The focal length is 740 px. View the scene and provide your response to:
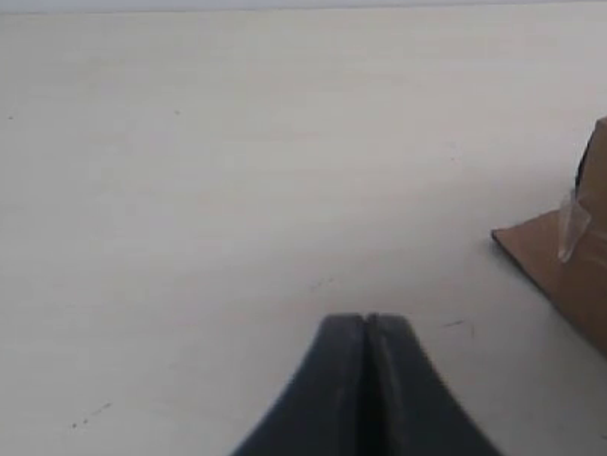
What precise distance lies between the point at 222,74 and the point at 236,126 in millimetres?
76

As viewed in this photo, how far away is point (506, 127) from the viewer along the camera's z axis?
1.579 ft

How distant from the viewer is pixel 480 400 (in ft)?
1.03

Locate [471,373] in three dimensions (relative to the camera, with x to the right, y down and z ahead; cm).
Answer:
(7.4, 6.4, 32.7)

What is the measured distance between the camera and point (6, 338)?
362 millimetres

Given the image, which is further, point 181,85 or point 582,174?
point 181,85

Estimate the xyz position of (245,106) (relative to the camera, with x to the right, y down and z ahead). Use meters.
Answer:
(-0.041, -0.085, 0.518)

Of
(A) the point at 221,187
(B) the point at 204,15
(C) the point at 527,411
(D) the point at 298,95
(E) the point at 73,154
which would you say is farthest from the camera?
(B) the point at 204,15

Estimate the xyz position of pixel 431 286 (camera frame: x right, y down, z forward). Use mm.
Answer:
(64, 29, 370)

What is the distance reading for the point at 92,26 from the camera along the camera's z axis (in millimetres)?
631

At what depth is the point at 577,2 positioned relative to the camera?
0.64 meters

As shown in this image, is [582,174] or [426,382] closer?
[426,382]

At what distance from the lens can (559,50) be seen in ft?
1.86

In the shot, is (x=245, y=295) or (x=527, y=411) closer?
(x=527, y=411)

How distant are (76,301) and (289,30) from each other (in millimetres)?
322

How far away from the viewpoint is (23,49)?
603 millimetres

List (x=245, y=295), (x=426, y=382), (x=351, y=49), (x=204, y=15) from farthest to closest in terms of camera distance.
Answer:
(x=204, y=15) → (x=351, y=49) → (x=245, y=295) → (x=426, y=382)

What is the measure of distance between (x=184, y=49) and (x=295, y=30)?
0.09 metres

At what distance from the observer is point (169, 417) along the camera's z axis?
321 millimetres

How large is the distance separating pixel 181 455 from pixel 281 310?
8.4 centimetres

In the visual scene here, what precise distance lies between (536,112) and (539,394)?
241 millimetres

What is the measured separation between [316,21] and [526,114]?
0.22 meters

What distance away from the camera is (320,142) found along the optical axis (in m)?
0.48
